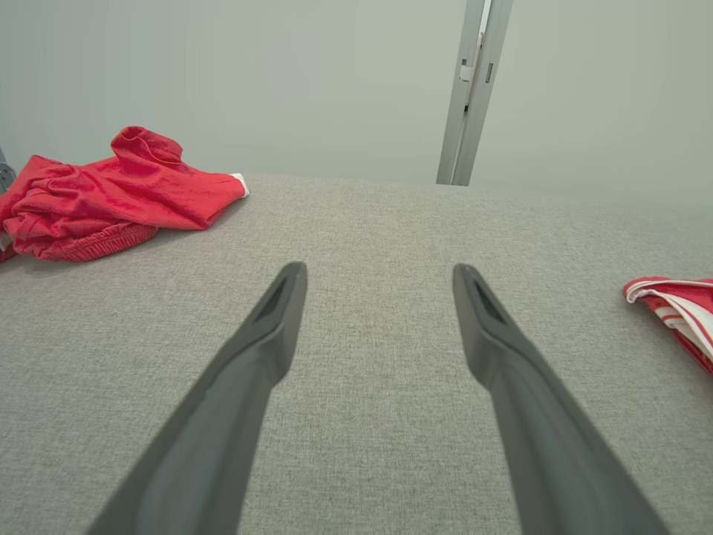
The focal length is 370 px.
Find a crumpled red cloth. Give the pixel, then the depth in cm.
[94, 196], 31 centimeters
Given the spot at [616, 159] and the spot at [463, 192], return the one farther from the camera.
spot at [616, 159]
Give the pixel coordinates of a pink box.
Not found.
